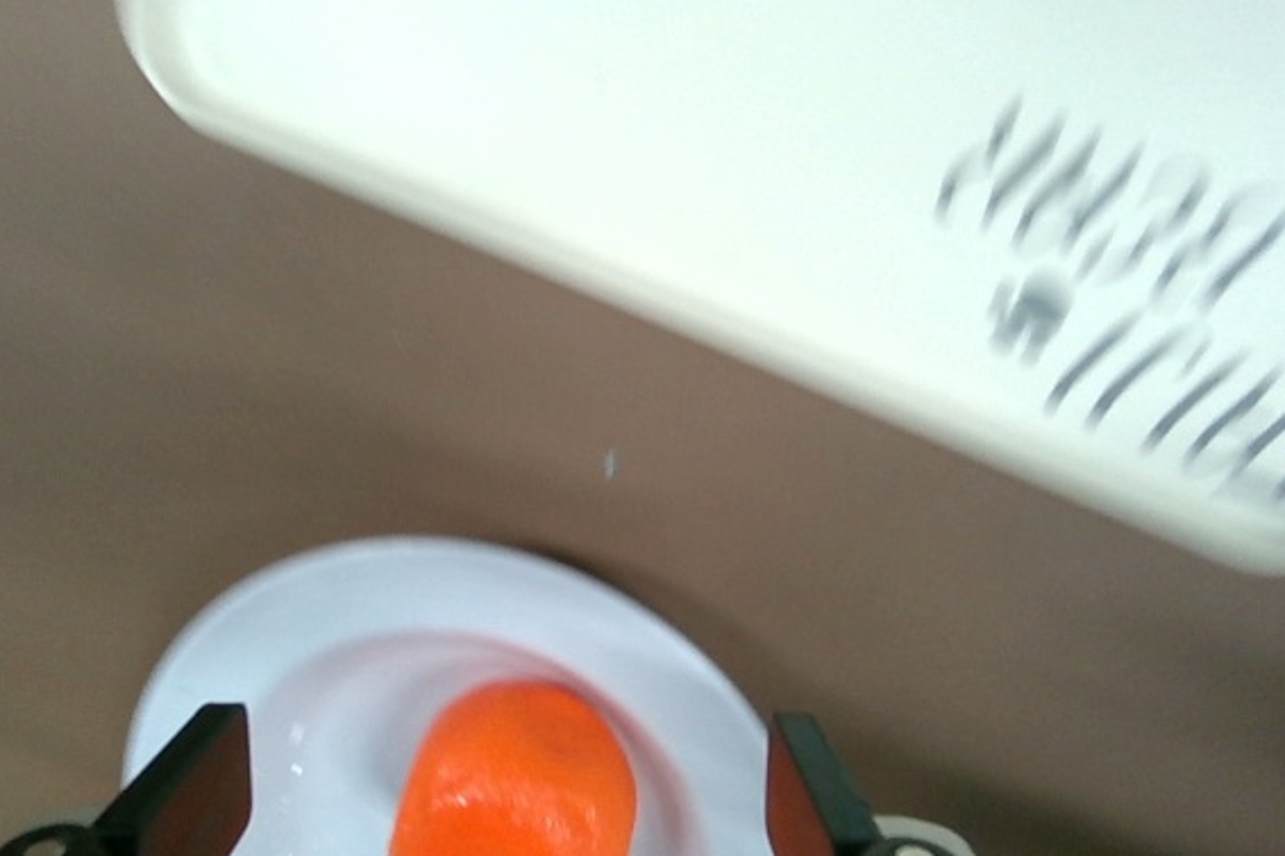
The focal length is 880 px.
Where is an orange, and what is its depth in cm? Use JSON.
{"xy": [514, 813], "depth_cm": 24.5}
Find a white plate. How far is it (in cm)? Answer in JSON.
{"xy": [287, 648], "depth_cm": 27.7}
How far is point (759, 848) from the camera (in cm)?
26.6
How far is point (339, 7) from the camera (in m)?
0.25
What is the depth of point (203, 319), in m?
0.28
